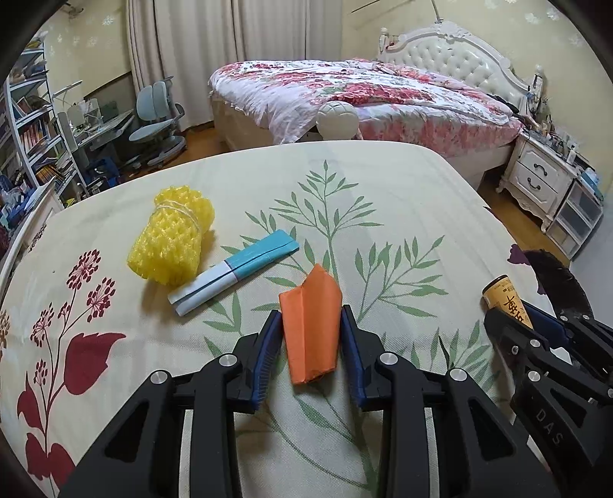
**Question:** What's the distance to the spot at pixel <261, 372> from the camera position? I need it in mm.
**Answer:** 76mm

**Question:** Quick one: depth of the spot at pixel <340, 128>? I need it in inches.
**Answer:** 17.4in

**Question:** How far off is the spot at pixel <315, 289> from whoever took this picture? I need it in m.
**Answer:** 0.114m

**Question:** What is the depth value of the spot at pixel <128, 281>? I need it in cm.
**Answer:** 15.0cm

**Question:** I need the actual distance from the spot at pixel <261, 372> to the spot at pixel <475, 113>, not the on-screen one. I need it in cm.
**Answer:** 124.4cm

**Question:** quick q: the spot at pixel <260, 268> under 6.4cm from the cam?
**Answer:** no

